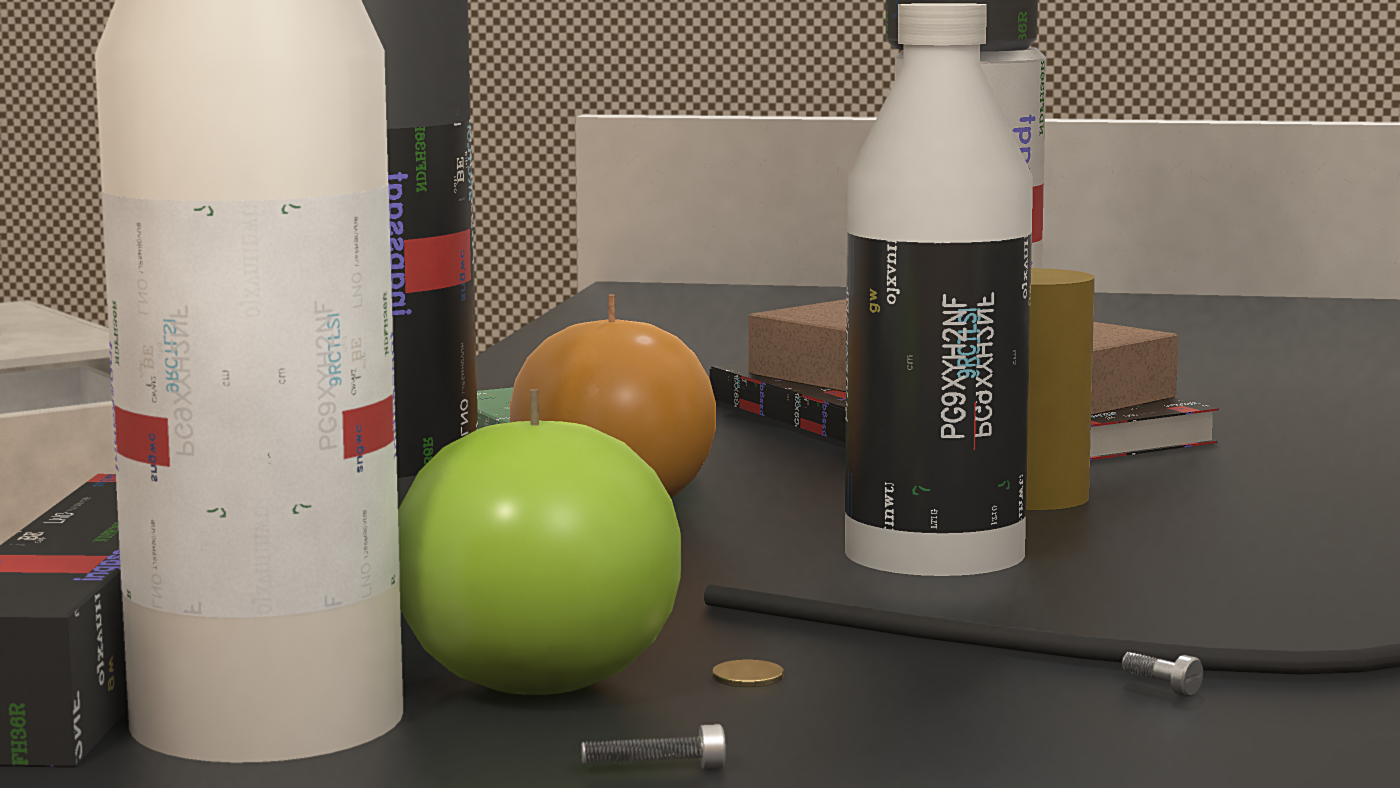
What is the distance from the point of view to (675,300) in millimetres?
1453

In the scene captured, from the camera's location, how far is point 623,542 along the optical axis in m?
0.675

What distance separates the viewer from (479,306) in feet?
11.002

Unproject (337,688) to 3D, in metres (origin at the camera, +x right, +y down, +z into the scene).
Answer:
(-0.097, 0.079, 0.654)

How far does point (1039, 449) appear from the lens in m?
0.921

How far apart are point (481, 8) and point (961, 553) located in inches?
100.00

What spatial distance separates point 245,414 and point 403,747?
0.335 feet

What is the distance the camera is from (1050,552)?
2.829 ft

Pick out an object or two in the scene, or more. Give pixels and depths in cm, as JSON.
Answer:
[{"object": "bolt", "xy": [1168, 671], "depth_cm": 70.1}]

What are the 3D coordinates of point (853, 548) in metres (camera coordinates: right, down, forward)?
(0.054, 0.054, 0.851)

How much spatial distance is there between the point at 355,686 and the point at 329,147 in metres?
0.146

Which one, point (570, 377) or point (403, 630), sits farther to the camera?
point (570, 377)

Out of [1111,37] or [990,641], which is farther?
[1111,37]

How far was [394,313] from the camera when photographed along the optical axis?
0.793 metres

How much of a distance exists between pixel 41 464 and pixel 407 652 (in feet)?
3.742

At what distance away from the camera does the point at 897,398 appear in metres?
0.824

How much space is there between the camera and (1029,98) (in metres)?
1.047
